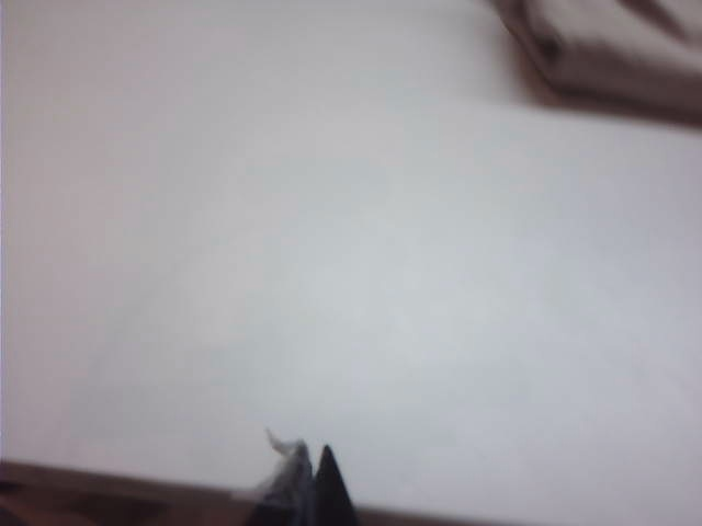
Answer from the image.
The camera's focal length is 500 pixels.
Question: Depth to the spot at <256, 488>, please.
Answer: 18.3 cm

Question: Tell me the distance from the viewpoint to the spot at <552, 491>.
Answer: 19.3 cm

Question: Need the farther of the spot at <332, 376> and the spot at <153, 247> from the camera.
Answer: the spot at <153, 247>

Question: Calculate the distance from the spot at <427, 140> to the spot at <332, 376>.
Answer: 18.7 cm

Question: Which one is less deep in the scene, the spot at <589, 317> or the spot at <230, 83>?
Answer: the spot at <589, 317>

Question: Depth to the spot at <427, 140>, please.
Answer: 33.5 cm

